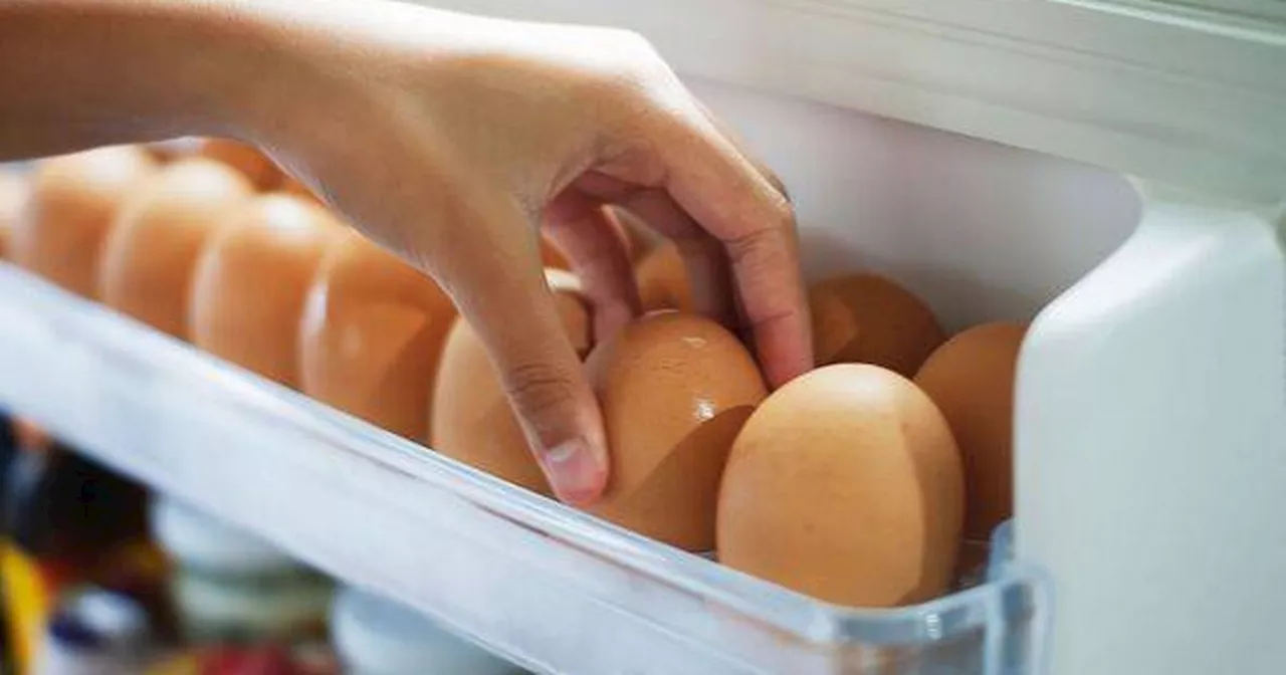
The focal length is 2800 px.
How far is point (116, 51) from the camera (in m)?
0.569
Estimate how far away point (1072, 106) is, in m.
0.533
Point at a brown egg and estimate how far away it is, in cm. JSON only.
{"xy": [846, 490], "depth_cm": 51.1}
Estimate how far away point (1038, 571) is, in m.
0.497
